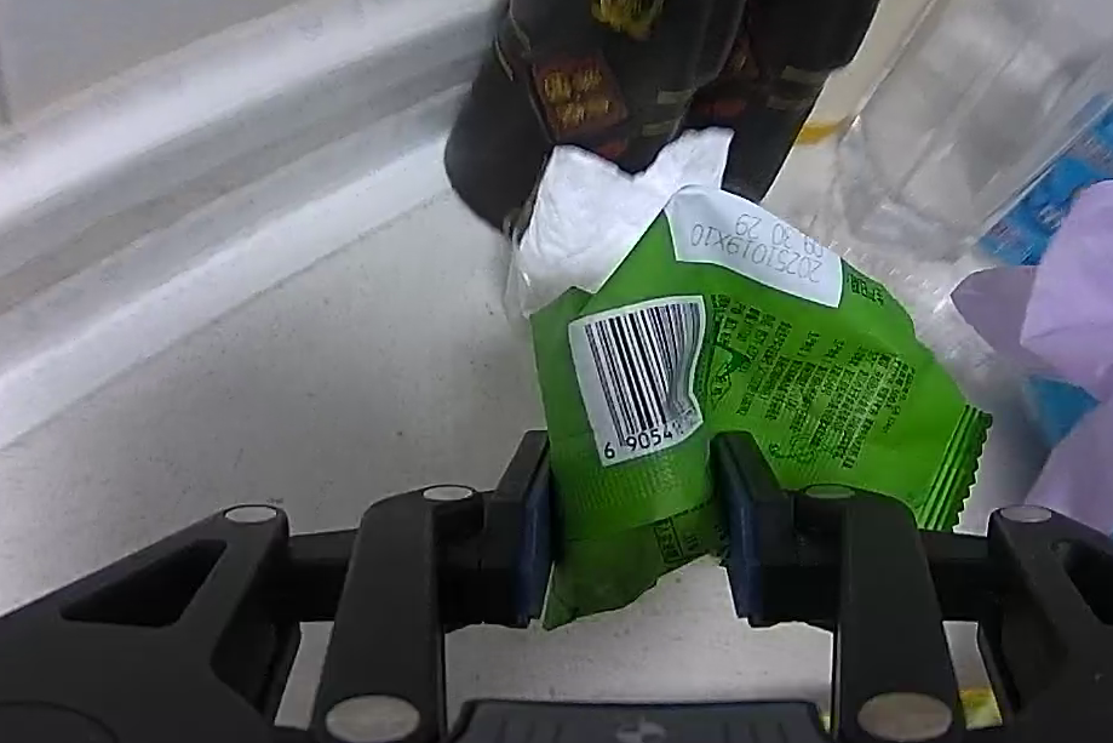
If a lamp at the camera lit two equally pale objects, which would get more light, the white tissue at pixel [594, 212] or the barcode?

the barcode

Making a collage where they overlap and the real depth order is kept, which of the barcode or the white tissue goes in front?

the barcode

